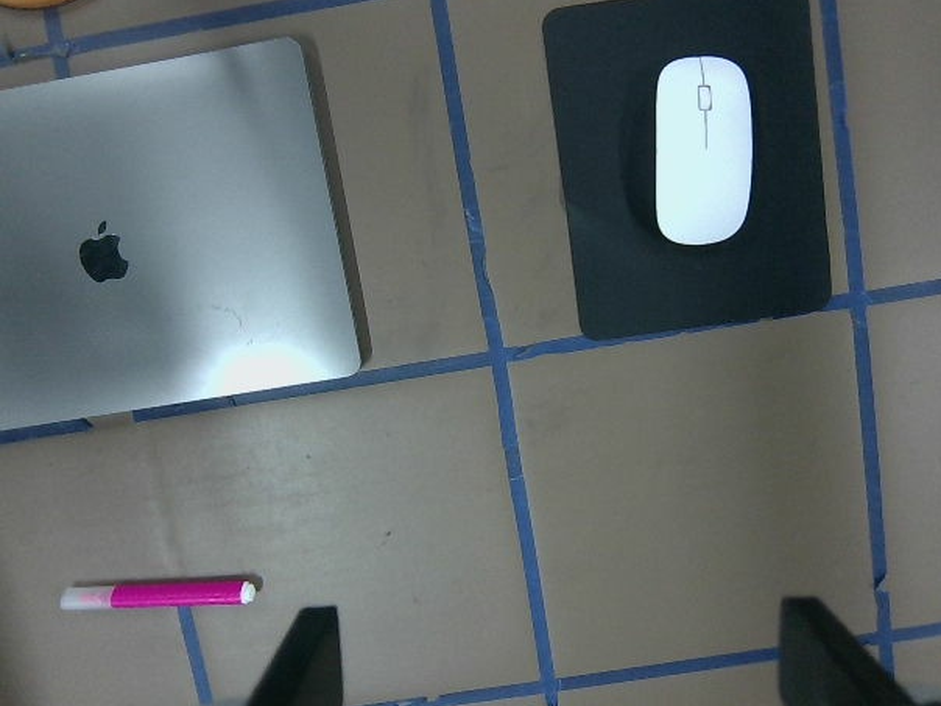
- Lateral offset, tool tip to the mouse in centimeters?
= right 10.8
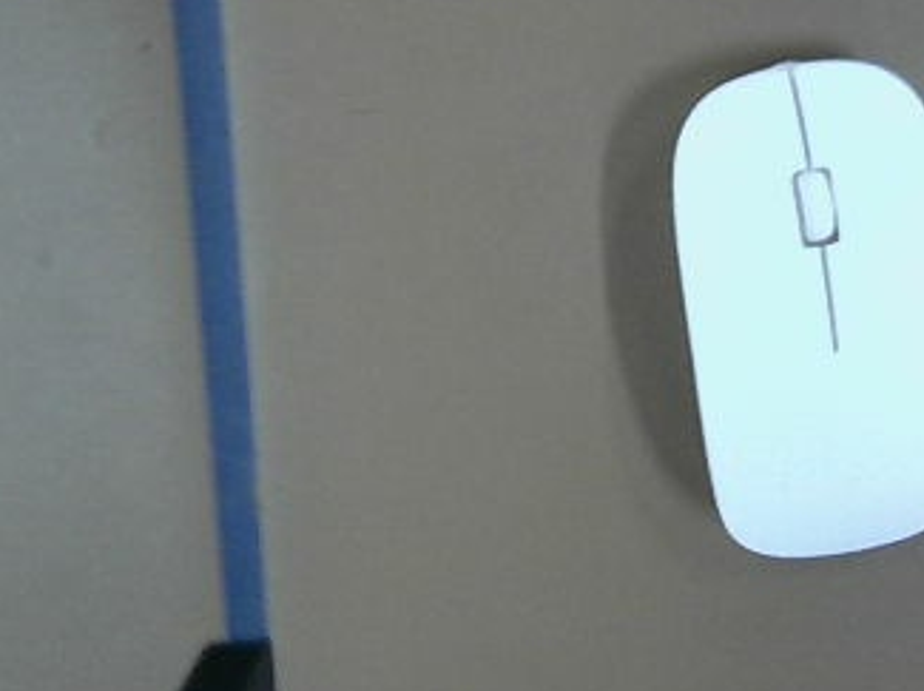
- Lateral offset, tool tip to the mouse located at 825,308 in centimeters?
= right 4.2
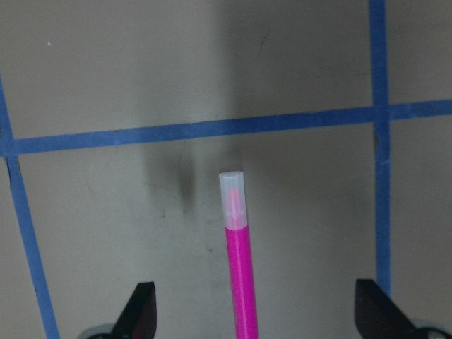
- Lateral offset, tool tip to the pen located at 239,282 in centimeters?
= left 0.5
